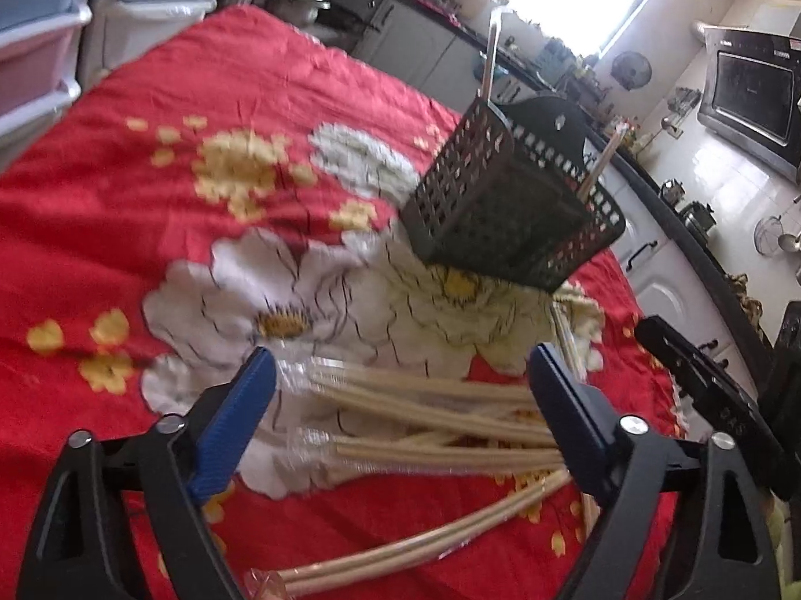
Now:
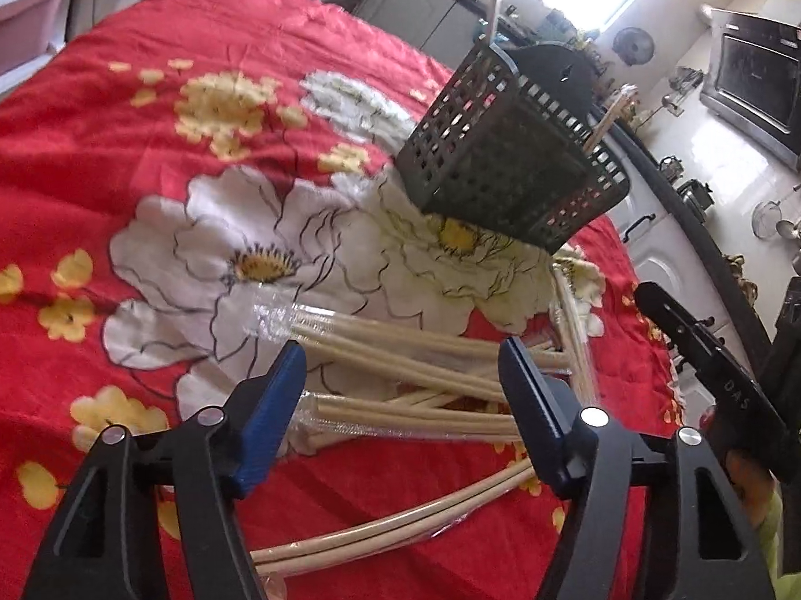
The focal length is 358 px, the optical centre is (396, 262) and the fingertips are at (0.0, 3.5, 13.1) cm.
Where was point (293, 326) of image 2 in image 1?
[312, 378]
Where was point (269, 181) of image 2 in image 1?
[286, 244]
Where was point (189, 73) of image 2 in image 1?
[204, 132]
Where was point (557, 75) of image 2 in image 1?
[552, 124]
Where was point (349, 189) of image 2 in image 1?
[358, 247]
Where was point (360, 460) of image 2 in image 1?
[373, 494]
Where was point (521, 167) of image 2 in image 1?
[518, 219]
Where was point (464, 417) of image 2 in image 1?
[467, 453]
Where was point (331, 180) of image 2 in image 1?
[342, 239]
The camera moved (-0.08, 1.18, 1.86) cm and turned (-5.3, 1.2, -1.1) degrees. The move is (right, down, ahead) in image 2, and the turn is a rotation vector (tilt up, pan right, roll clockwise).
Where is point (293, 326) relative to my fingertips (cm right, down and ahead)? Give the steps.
Same point in image 1: (312, 378)
Lens distortion: too large to triangulate
Depth by eye ≈ 14.2 cm
Right of the camera ≈ -4.3 cm
Down from the camera ≈ 2.7 cm
Offset = (right, down, depth) − fingertips = (-4.3, 2.7, 14.2) − (0.0, 3.5, 13.1) = (-4.3, -0.8, 1.1) cm
Between the fingers? maybe
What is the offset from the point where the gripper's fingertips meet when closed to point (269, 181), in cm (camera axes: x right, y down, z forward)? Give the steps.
Same point in image 1: (286, 244)
Lens distortion: too large to triangulate
Depth by eye ≈ 16.6 cm
Right of the camera ≈ -6.3 cm
Down from the camera ≈ -4.0 cm
Offset = (right, down, depth) − fingertips = (-6.3, -4.0, 16.6) − (0.0, 3.5, 13.1) = (-6.3, -7.5, 3.5) cm
Between the fingers? no
